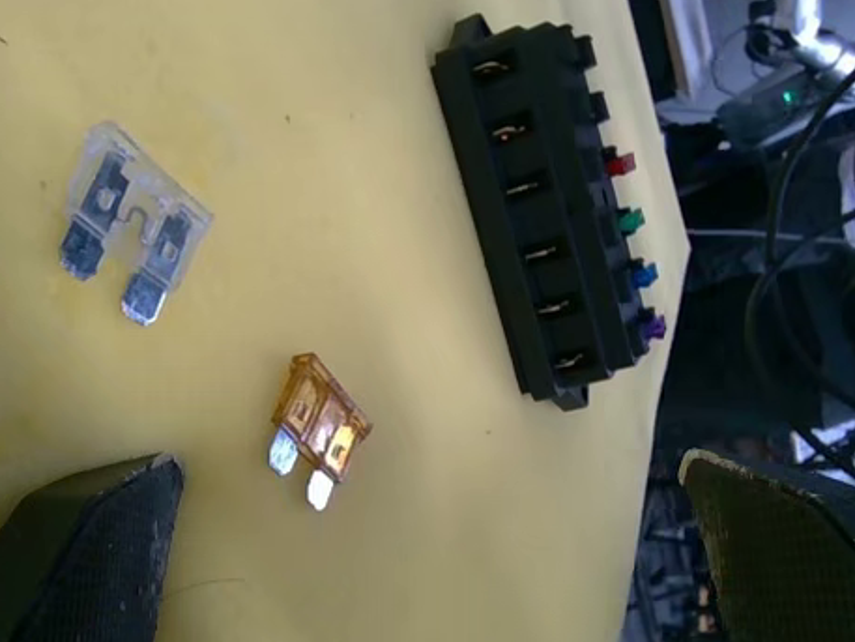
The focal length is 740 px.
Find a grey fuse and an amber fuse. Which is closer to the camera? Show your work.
Grey fuse: pixel (135, 223), depth ≈ 9.6 cm
Amber fuse: pixel (318, 422), depth ≈ 12.0 cm
Depths: 9.6 < 12.0
Closer to the camera: grey fuse
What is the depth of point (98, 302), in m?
0.090
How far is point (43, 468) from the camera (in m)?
0.082
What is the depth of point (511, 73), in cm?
19.0
